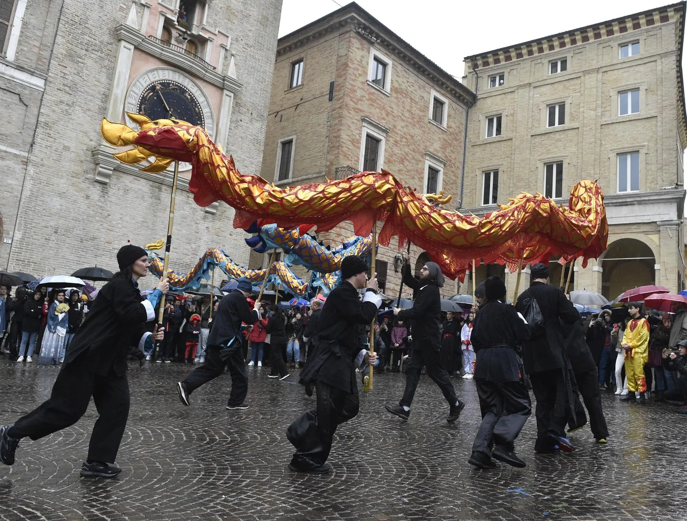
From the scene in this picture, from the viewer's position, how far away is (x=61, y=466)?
13.8 ft

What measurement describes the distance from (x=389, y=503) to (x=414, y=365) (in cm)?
369

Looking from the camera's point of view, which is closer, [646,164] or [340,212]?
[340,212]

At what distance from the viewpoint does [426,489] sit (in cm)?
410

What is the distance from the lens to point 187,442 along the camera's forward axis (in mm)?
5242

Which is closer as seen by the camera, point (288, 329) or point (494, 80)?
point (288, 329)

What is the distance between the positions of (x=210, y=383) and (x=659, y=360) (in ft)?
29.0

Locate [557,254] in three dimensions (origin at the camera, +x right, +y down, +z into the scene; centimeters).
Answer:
(296, -8, 774)

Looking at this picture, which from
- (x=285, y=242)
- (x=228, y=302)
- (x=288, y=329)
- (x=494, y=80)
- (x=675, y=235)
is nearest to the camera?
(x=228, y=302)

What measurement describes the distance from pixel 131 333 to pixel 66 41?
53.5ft

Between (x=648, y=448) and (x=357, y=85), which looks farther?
(x=357, y=85)

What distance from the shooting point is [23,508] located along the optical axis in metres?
3.27

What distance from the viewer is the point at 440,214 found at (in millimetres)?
6688

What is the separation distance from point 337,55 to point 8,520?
23.4 meters

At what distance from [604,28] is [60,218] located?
2396 cm

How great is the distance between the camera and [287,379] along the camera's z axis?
11.8 m

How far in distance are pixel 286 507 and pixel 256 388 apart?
6549mm

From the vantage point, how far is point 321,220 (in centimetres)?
647

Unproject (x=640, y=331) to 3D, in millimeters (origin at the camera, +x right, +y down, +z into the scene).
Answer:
(5885, 1402, 11070)

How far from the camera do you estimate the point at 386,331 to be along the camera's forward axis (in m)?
16.4

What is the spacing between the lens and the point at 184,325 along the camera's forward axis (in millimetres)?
15211

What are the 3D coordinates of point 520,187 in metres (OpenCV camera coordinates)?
(8.57, -3.52, 27.09)

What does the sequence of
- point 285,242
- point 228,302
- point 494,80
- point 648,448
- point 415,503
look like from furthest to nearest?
point 494,80 > point 285,242 > point 228,302 > point 648,448 > point 415,503
